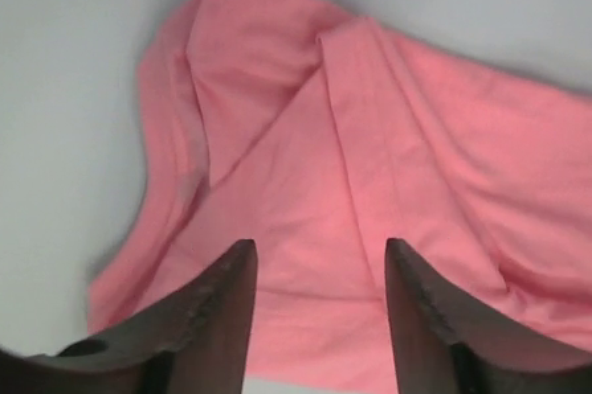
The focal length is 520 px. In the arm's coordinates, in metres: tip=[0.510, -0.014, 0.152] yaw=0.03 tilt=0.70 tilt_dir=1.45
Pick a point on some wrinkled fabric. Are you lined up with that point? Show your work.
Wrinkled fabric: pixel (310, 132)
Going straight down, the gripper lands at: (291, 172)
Error right in the image ≈ 0.011 m
Error up in the image ≈ 0.021 m
Image right, in the arm's axes = (cos(yaw), sin(yaw)) = (cos(0.03), sin(0.03)) = (1.000, 0.030)
Image up, in the arm's axes = (-sin(yaw), cos(yaw)) = (-0.030, 1.000)
Move = error right * image right + error up * image up = 0.011 * (1.000, 0.030) + 0.021 * (-0.030, 1.000) = (0.010, 0.021) m
New position = tip + move = (0.510, -0.014) + (0.010, 0.021) = (0.520, 0.007) m
Distance to move = sqrt(0.010^2 + 0.021^2) = 0.023 m
Lined up (within 0.02 m)? 0.023 >= 0.02, so no
